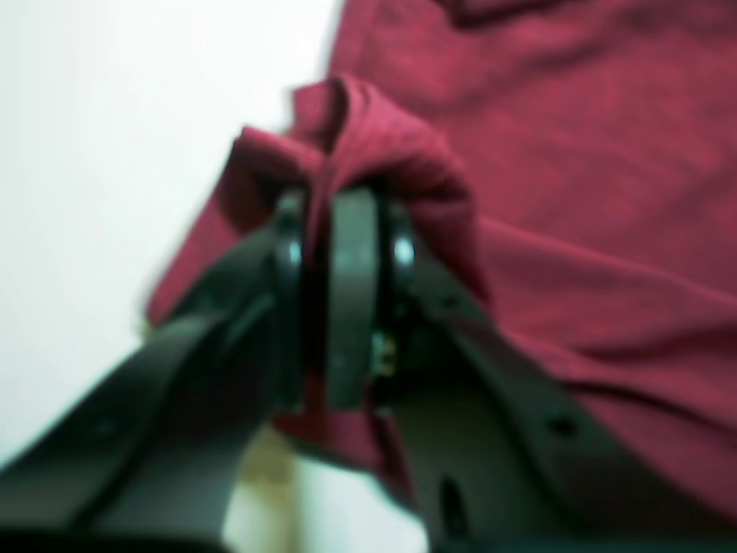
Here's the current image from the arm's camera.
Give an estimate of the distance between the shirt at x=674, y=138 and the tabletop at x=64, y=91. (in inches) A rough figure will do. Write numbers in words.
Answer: Seven inches
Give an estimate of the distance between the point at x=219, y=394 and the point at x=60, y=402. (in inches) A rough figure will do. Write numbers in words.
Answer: Four inches
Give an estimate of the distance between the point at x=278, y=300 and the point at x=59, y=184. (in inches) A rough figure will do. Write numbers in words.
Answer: Four inches
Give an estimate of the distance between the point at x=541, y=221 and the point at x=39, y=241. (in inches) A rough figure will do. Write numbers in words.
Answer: Six inches
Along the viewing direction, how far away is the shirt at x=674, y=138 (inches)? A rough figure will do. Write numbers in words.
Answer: Six inches
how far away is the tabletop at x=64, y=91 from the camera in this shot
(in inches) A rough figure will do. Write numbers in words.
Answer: Six inches
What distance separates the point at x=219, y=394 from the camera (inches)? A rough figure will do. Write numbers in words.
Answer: Three inches
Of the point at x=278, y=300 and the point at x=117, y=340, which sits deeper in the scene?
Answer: The point at x=117, y=340
